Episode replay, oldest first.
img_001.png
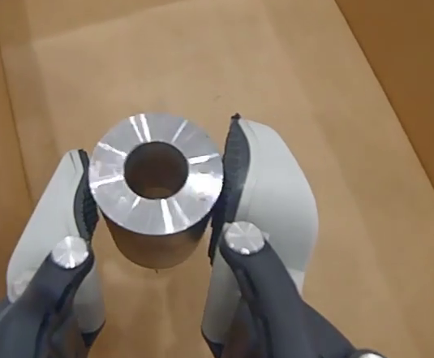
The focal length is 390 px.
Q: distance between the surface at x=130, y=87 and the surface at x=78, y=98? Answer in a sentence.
Going straight from the surface at x=130, y=87 to the surface at x=78, y=98 covers 1.1 inches.
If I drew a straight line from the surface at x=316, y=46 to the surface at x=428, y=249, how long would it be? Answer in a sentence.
The straight-line distance between the surface at x=316, y=46 and the surface at x=428, y=249 is 4.9 inches.
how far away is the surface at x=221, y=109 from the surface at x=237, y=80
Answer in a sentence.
In the real scene, the surface at x=237, y=80 and the surface at x=221, y=109 are separated by 0.8 inches, point to point.
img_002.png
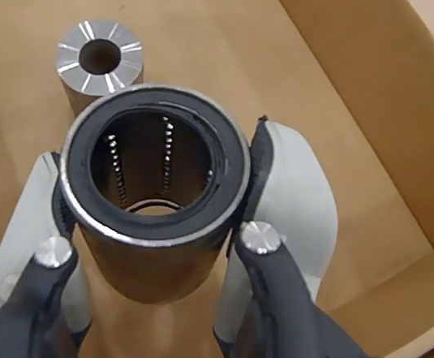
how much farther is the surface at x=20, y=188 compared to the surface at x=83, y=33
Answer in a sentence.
From the camera, the surface at x=20, y=188 is more distant than the surface at x=83, y=33 by 1.0 inches.
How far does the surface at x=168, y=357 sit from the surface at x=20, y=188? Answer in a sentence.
The estimated distance from the surface at x=168, y=357 to the surface at x=20, y=188 is 4.2 inches.
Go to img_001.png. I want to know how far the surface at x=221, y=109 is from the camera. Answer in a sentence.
The depth of the surface at x=221, y=109 is 8.2 inches.
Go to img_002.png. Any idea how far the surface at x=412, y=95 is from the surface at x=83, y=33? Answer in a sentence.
distance from the surface at x=412, y=95 to the surface at x=83, y=33 is roughly 6.0 inches
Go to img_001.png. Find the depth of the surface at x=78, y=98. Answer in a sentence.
The distance between the lens and the surface at x=78, y=98 is 7.8 inches.
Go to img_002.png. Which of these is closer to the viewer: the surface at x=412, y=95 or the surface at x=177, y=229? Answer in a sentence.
Of the surface at x=412, y=95 and the surface at x=177, y=229, the lower depth value goes to the surface at x=177, y=229.
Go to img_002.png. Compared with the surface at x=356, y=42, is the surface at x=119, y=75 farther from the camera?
No
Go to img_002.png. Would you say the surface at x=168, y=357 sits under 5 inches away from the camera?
No
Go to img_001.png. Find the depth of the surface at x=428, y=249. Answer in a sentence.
The surface at x=428, y=249 appears at a camera distance of 8.0 inches.
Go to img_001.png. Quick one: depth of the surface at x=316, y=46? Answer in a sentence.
Along the camera's viewing axis, the surface at x=316, y=46 is 8.9 inches out.
